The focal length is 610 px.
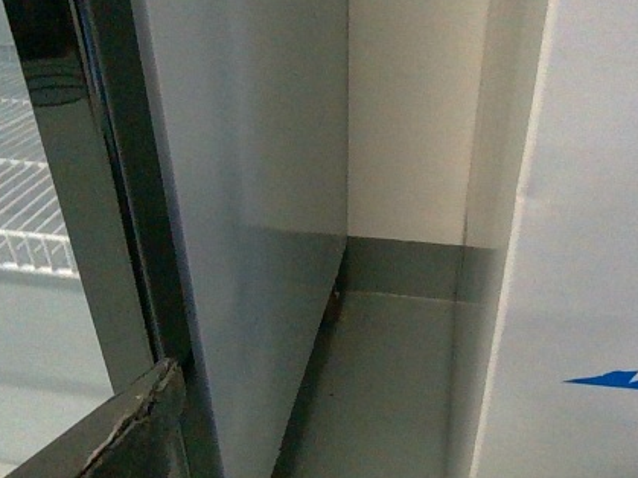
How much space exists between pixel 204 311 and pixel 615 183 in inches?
9.74

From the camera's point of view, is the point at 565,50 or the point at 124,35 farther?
the point at 124,35

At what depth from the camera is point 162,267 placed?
326 millimetres

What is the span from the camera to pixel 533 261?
244mm

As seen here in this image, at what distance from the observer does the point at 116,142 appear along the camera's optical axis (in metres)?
0.279

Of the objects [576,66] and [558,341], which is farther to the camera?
[558,341]

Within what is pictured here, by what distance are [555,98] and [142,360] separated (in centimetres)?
25.4

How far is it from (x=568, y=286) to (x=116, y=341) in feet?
0.780

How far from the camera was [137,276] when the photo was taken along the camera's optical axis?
314mm

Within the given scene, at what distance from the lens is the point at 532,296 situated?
0.252m

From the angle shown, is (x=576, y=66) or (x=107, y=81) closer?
(x=576, y=66)

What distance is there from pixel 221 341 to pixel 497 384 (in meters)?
0.198

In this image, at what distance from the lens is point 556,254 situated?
241mm

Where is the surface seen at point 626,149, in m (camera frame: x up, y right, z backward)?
(0.033, 0.112, -0.214)

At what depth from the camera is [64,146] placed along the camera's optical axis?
0.277m

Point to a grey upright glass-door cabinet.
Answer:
(235, 188)

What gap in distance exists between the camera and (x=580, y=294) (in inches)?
9.72

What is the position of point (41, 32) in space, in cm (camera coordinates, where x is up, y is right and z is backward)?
(8.1, -10.9, -25.0)
